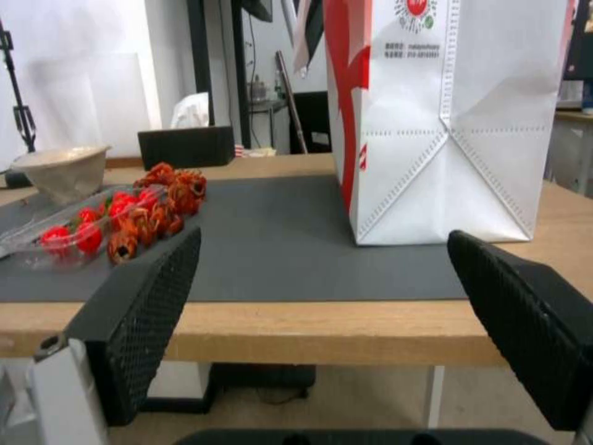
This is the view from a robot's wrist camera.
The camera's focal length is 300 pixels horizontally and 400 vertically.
**Need the farther of pixel (81,81) and the bag at (445,124) from the camera.
A) pixel (81,81)
B) the bag at (445,124)**
A)

**Now find how far pixel (136,429) is from the bag at (445,124).
A) 1.270 m
B) 0.508 m
C) 0.803 m**
A)

**Would you say pixel (166,285) sits under 0.07 m away from the camera?
A) No
B) Yes**
A)

**farther from camera: pixel (442,397) than pixel (26,60)?
A) Yes
B) No**
A)

**Which one is deeper in the image, pixel (506,239) or pixel (136,429)?
A) pixel (136,429)
B) pixel (506,239)**
A)

**is the camera less than 0.84 m away from pixel (426,225)
A) Yes
B) No**
A)

**Tell me the distance between pixel (506,239) and pixel (26,60).
A) 4.247 m
B) 2.804 m
C) 1.222 m
D) 1.851 m**
C)

